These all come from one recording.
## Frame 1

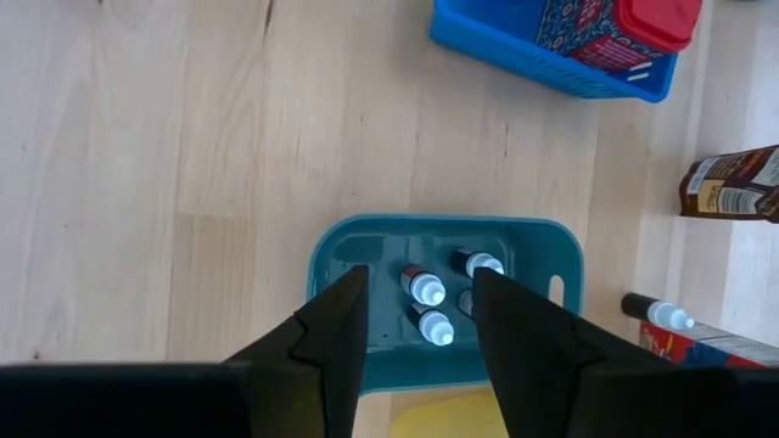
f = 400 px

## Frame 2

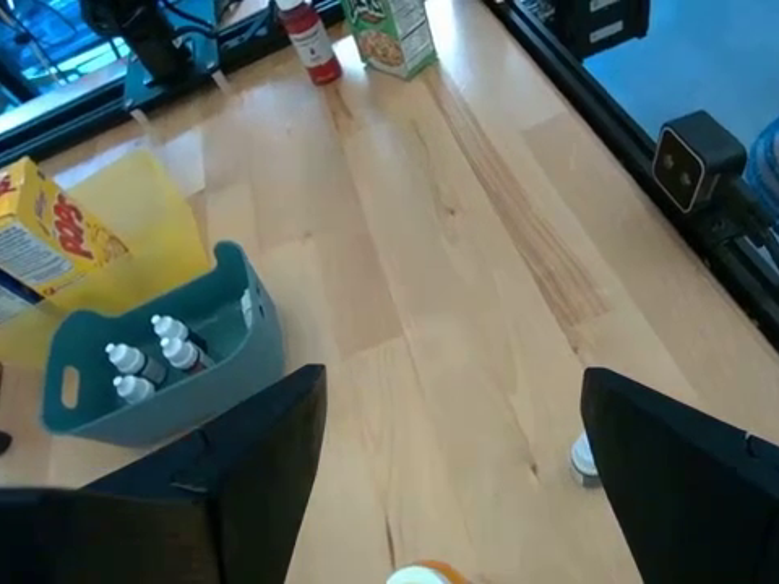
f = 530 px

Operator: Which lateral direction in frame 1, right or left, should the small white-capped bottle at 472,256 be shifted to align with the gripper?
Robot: Left.
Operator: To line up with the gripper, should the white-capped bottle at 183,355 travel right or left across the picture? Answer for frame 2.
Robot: Right.
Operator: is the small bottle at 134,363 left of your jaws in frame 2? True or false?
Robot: True.
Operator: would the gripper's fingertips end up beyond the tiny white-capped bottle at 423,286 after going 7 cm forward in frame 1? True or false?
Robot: False.
